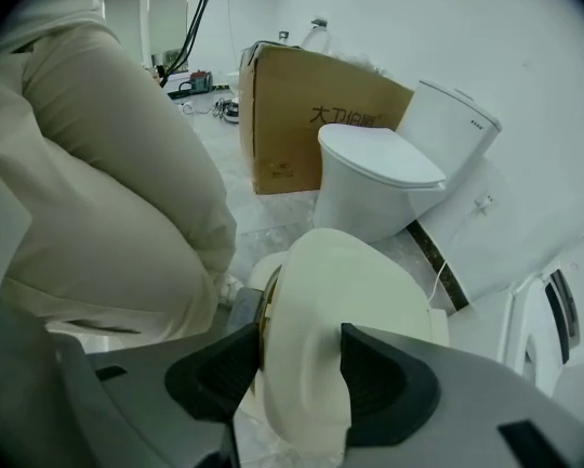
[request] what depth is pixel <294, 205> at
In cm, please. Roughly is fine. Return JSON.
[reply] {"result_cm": 84}
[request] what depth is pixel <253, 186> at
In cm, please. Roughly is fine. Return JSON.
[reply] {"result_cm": 85}
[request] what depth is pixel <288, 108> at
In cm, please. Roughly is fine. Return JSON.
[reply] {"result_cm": 54}
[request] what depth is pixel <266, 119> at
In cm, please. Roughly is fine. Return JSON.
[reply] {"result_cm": 56}
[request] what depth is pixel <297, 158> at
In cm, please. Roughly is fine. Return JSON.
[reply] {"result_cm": 73}
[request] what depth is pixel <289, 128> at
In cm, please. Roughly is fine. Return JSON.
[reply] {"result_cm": 61}
